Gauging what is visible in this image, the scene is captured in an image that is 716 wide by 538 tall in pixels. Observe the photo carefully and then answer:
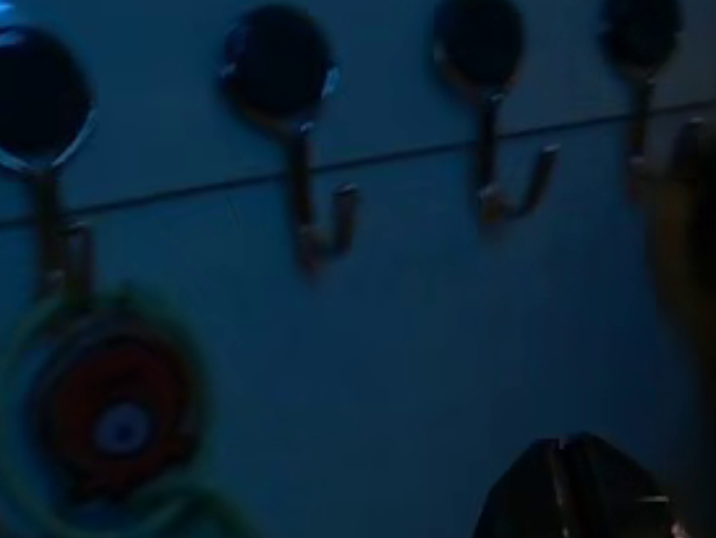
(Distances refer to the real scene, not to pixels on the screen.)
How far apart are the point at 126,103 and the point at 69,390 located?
45 millimetres

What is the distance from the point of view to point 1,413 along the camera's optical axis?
0.16 metres

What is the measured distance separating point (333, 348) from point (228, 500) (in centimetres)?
3.2

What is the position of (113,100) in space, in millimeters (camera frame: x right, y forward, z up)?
(-36, 166, 25)

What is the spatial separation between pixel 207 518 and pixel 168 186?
0.05 meters

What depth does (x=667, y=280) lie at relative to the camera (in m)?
0.23

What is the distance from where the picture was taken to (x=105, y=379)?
0.548ft

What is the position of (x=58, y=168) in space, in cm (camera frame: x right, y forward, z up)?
(-4.4, 16.2, 1.5)

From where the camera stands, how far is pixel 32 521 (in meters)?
0.17

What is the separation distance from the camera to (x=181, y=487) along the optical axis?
0.17 metres

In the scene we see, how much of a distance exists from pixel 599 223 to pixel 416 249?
4.6 cm

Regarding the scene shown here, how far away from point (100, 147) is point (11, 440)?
4.6 centimetres

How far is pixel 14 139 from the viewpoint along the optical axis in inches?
6.22

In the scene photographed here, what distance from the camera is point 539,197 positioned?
0.21m

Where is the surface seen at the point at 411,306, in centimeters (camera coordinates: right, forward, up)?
(1.0, 19.9, -0.7)

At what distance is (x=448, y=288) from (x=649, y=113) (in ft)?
0.20

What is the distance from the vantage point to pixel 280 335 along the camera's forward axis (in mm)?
187

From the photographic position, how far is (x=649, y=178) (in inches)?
8.87
